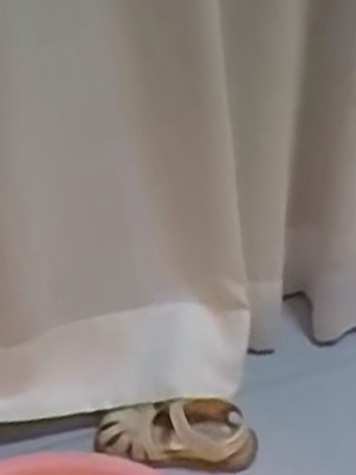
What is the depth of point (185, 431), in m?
0.862
